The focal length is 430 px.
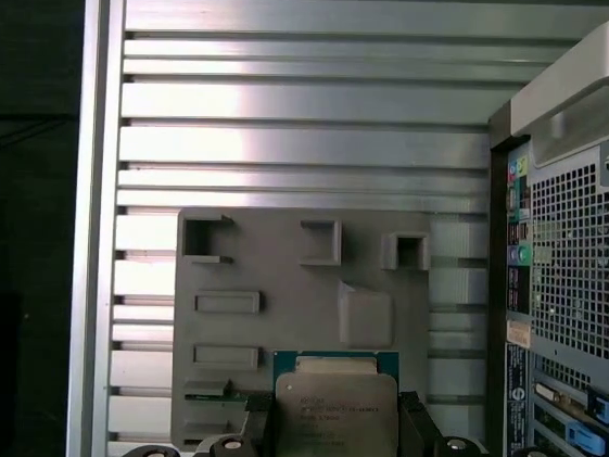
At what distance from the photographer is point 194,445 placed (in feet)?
1.118

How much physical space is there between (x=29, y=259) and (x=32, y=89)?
505 millimetres

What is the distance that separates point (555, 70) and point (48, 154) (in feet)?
4.436

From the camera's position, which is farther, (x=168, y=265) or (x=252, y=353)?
(x=168, y=265)

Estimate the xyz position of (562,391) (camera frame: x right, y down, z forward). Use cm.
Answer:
(17.9, 11.3, 29.1)

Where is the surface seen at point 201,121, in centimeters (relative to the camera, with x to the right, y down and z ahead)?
(-9.3, -9.6, 39.1)

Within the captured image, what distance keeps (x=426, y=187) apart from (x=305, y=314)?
154 mm

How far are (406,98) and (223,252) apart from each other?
0.697 feet

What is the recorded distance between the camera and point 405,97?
1.271 feet

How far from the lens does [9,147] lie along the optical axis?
1267mm

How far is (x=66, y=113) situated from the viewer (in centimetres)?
117.3

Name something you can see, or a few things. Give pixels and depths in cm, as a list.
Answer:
- cpu (334, 426): 14.7 cm

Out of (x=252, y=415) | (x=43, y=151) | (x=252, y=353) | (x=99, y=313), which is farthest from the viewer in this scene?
(x=43, y=151)

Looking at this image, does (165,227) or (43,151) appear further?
(43,151)

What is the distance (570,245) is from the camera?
272mm

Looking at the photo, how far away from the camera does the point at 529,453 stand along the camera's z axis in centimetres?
10.6

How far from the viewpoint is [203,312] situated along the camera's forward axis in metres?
0.369

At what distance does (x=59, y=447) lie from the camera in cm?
119.5
